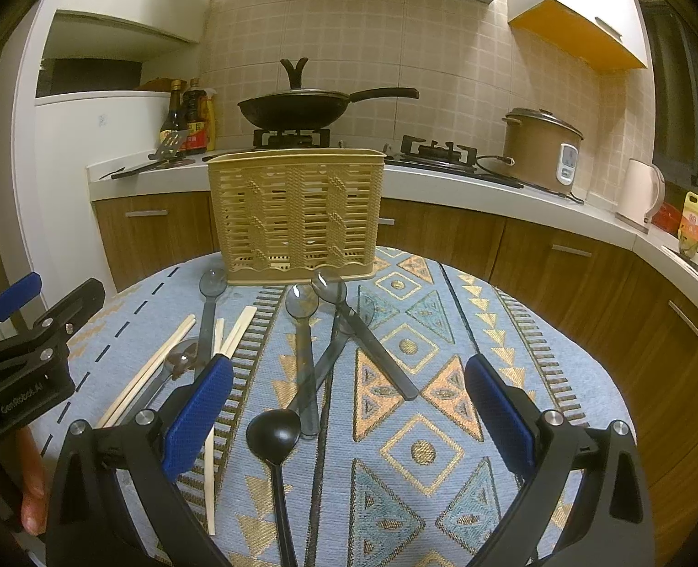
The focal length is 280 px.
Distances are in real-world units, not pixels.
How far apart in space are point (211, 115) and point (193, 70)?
24.2cm

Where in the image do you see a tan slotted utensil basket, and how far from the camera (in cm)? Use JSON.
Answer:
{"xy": [298, 217], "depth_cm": 28.5}

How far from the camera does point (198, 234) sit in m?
0.503

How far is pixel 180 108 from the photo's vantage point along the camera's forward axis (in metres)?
0.625

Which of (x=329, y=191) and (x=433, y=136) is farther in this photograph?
(x=433, y=136)

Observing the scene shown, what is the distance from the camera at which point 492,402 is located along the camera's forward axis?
83mm

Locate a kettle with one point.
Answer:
(641, 195)

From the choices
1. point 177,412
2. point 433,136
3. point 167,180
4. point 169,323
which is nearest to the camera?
point 177,412

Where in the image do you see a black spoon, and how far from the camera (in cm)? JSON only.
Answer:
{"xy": [275, 437], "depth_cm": 15.4}

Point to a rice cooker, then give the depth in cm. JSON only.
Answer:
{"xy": [542, 149], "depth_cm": 61.2}

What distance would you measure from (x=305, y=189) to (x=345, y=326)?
0.464 ft

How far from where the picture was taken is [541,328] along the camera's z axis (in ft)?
0.899

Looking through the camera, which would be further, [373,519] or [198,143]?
[198,143]

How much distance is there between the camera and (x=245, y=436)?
0.537 ft

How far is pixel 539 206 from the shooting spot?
1.553ft

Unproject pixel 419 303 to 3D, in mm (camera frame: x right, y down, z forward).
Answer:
(79, 22, 309)

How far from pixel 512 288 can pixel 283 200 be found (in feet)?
1.697

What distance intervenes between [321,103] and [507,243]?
0.497 meters

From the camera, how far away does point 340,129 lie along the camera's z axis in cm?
90.5

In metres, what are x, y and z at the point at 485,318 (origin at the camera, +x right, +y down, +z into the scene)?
(0.153, 0.039, 0.288)

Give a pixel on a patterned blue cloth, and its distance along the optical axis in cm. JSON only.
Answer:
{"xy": [444, 396], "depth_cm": 20.3}

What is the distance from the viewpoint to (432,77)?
30.94 inches
